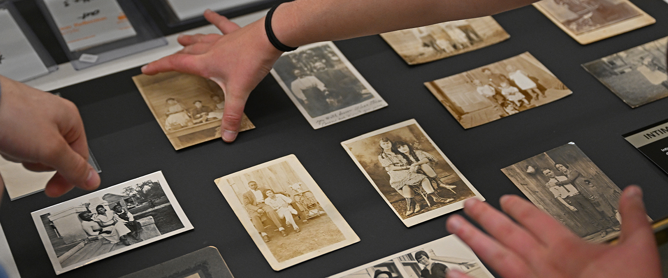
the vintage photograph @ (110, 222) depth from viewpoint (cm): 82.7
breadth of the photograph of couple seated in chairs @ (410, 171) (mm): 77
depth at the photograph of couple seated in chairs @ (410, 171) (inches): 35.1
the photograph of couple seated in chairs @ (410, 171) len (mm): 125
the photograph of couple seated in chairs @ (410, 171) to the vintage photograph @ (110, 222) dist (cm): 29.7
